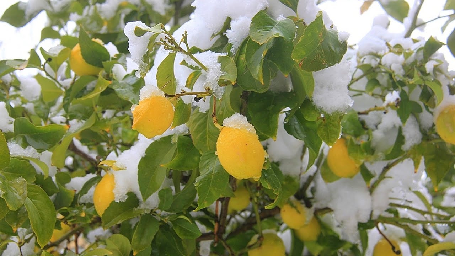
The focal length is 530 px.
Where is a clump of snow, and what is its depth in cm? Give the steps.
Location: (332, 88)
Endpoints: (328, 113), (341, 59)
Size in the image = sqrt((341 - 328)**2 + (113 - 59)**2) = 56 px
Physical size ~ 7.6 cm
Distance = focal length * physical size / size in the image = 530 * 7.6 / 56 = 71.9 cm
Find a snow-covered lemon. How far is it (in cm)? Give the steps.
Location: (240, 148)
Endpoints: (230, 116), (249, 178)
Size in the image = sqrt((249 - 230)**2 + (178 - 116)**2) = 65 px
Physical size ~ 7.7 cm
Distance = focal length * physical size / size in the image = 530 * 7.7 / 65 = 62.8 cm
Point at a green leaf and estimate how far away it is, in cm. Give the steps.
Location: (40, 213)
Endpoints: (34, 185), (47, 244)
Size in the image = sqrt((47 - 34)**2 + (244 - 185)**2) = 60 px
Physical size ~ 8.3 cm
Distance = focal length * physical size / size in the image = 530 * 8.3 / 60 = 73.3 cm
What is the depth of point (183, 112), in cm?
70.3
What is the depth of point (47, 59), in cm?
97.4
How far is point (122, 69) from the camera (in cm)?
97.2
